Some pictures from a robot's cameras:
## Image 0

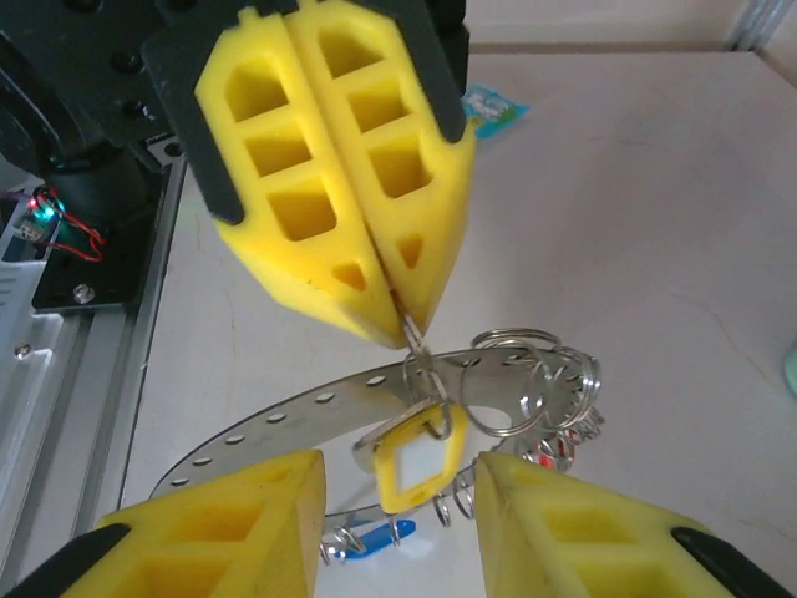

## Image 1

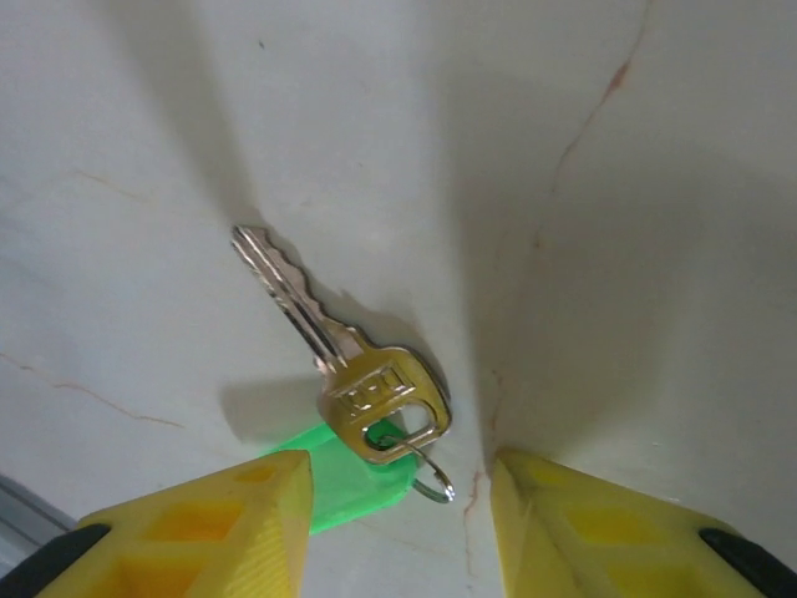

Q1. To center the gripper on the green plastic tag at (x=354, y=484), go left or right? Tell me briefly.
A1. Easy: left.

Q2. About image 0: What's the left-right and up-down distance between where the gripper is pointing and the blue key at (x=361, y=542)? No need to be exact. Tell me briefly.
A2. Move 2 centimeters left and 16 centimeters down to align with the blue key at (x=361, y=542).

